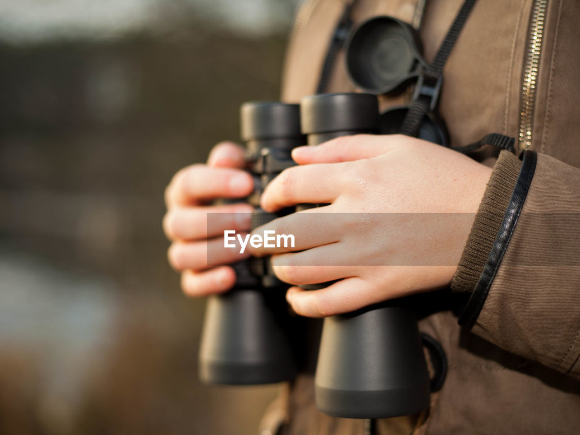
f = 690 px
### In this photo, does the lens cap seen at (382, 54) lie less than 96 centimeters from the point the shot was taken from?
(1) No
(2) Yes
2

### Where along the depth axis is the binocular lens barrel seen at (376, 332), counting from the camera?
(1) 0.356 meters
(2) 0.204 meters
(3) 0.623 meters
1

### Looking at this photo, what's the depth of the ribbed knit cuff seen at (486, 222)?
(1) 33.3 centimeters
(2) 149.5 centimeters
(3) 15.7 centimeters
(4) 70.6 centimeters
1

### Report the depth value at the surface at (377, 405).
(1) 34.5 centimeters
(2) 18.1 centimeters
1

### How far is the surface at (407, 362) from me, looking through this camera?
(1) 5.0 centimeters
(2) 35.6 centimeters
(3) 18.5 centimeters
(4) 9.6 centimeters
2

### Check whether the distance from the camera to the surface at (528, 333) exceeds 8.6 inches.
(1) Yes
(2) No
1

